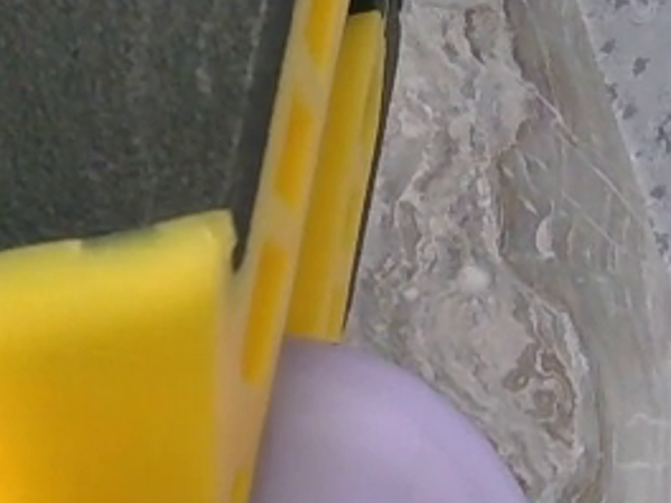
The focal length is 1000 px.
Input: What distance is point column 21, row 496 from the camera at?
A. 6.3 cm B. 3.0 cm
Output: A
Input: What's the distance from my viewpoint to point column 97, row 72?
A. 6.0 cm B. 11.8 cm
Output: A
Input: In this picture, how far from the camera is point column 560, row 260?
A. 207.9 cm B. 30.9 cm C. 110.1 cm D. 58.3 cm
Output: D
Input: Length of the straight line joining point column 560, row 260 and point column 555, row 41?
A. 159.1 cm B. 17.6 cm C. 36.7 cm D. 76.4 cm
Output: B
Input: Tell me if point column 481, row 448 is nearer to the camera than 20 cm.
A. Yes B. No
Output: A
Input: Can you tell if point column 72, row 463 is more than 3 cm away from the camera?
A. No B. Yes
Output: B
